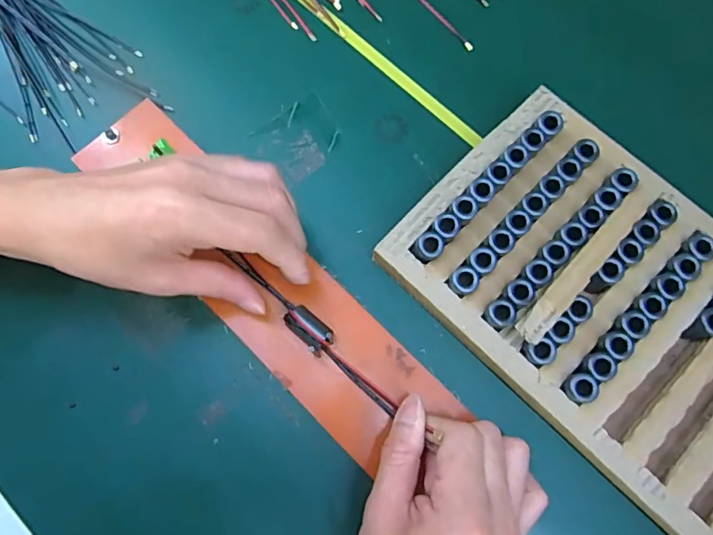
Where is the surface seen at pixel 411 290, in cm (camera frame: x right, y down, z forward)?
(3.6, 1.5, 31.4)

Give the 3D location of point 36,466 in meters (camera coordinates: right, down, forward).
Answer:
(-0.206, 0.129, 0.304)

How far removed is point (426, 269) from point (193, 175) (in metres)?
0.15

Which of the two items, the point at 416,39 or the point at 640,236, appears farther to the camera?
the point at 416,39

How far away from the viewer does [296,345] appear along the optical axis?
0.32 metres

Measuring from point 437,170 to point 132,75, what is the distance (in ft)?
0.82

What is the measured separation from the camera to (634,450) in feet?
0.93

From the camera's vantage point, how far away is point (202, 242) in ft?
0.80

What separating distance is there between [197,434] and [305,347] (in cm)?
8.9

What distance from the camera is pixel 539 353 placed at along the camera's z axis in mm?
291

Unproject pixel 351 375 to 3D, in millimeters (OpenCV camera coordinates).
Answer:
(-3, 67, 295)

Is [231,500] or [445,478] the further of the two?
[231,500]

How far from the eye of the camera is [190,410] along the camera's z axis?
0.31 metres

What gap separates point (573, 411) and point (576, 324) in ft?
0.17

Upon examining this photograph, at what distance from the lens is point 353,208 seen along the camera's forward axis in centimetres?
35.0

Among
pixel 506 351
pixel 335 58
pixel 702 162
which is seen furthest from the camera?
pixel 702 162

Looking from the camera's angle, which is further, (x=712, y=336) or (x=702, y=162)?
(x=702, y=162)

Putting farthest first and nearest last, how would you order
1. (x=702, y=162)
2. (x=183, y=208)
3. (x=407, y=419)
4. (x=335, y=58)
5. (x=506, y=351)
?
(x=702, y=162) > (x=335, y=58) > (x=506, y=351) > (x=407, y=419) > (x=183, y=208)

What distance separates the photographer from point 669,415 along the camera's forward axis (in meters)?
0.29

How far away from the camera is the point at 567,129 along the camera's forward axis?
1.121 ft

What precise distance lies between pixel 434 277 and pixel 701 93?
33.2 cm

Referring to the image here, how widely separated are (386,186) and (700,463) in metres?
0.26

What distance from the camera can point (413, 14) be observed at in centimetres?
39.5
